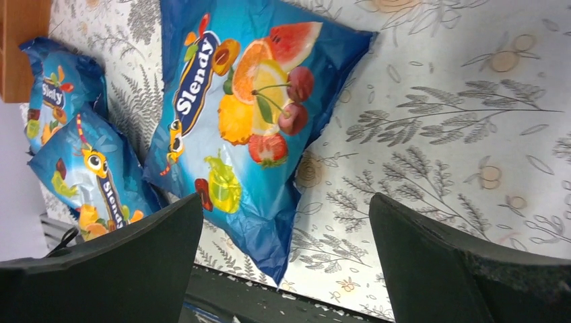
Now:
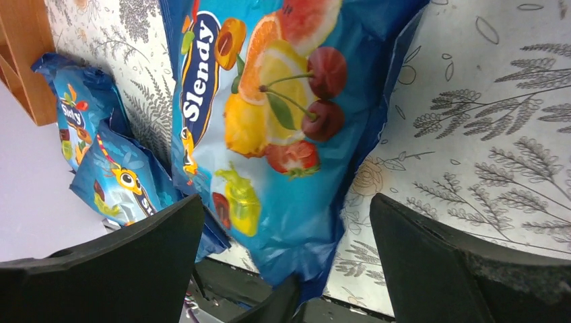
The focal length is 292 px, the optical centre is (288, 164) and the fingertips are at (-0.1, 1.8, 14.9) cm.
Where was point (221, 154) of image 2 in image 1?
[208, 144]
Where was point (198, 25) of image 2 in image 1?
[202, 41]
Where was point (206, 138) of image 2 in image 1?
[194, 129]
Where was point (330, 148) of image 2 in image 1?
[295, 141]
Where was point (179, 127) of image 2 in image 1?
[169, 119]
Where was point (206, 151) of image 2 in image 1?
[194, 141]
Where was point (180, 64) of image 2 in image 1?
[180, 69]
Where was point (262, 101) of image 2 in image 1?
[252, 102]
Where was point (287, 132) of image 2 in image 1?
[267, 126]
